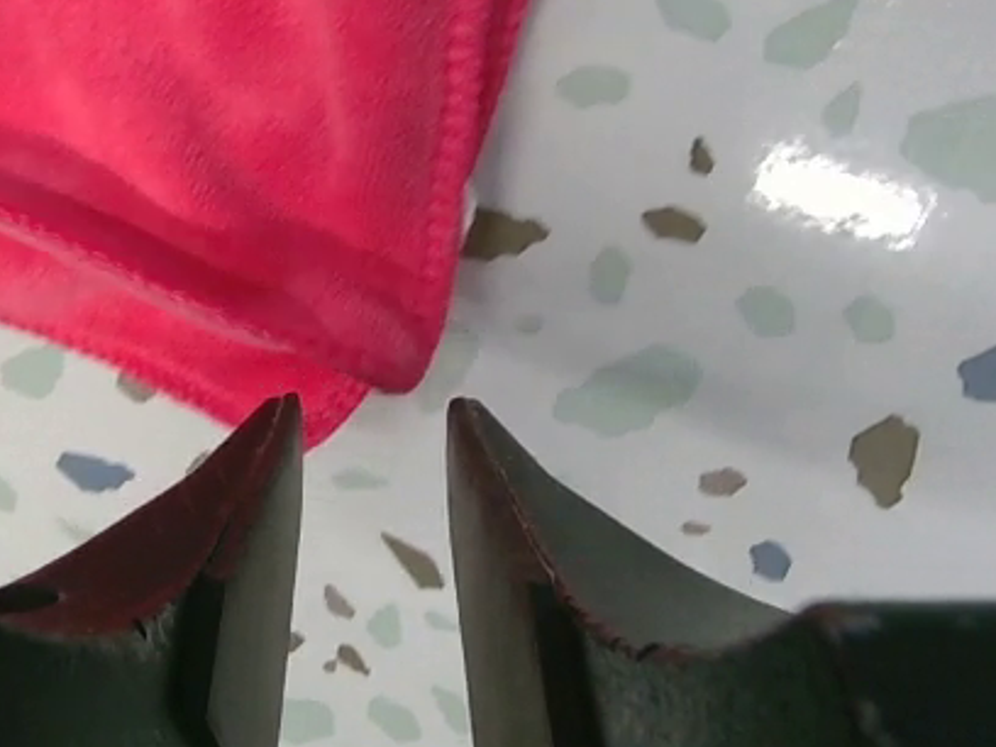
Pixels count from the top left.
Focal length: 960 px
Q: I need to center on the pink towel @ (98, 20). Shift left or right? Use a full sentence.
A: Horizontally, the pink towel @ (98, 20) is offset from the gripper to the left.
Q: Could you estimate how far the pink towel @ (98, 20) is from the camera? Use a full sentence.
A: In camera coordinates, the pink towel @ (98, 20) has a depth of 164 mm.
